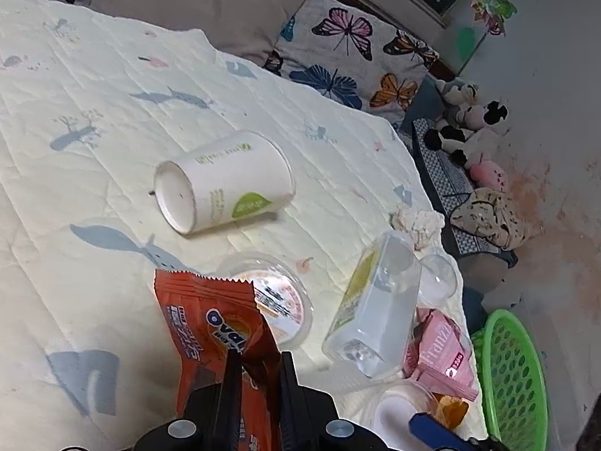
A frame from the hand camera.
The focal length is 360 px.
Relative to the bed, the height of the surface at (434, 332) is 1.7 in.
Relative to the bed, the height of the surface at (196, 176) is 2.1 in.
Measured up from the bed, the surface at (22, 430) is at 0.0 in.
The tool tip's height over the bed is 3.6 in.
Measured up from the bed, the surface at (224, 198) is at 1.8 in.
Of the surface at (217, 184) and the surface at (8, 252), the surface at (8, 252) is lower.
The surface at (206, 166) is 2.2 in above the bed.
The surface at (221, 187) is 2.0 in above the bed.
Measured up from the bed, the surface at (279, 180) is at 2.1 in.
